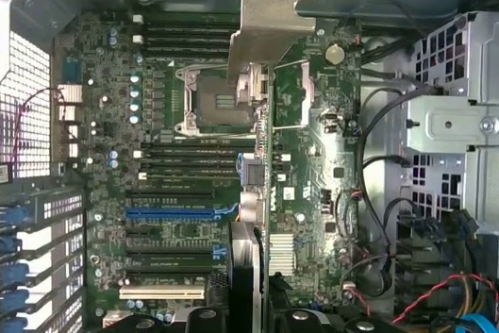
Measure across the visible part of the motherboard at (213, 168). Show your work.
True size ≈ 28.8 cm
Opposite edges: (76, 168), (354, 168)
Size in the image = 354 − 76 = 278 px
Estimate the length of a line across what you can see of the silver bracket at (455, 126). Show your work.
True size ≈ 4.6 cm
Opposite edges: (455, 152), (456, 98)
Size in the image = √((456 − 455)² + (152 − 98)²) = 54 px
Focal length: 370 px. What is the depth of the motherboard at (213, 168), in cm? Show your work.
Distance = focal length × true size ÷ size in the image = 370 × 28.8 ÷ 278 = 38.3 cm
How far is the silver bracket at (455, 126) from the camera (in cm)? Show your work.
Distance = focal length × true size ÷ size in the image = 370 × 4.6 ÷ 54 = 31.5 cm
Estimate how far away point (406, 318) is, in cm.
33.7
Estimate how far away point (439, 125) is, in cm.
30.9
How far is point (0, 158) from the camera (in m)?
0.247
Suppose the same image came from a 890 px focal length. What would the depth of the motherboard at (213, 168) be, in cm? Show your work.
Distance = focal length × true size ÷ size in the image = 890 × 28.8 ÷ 278 = 92.2 cm
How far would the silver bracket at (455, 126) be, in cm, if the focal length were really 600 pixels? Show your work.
Distance = focal length × true size ÷ size in the image = 600 × 4.6 ÷ 54 = 51.1 cm
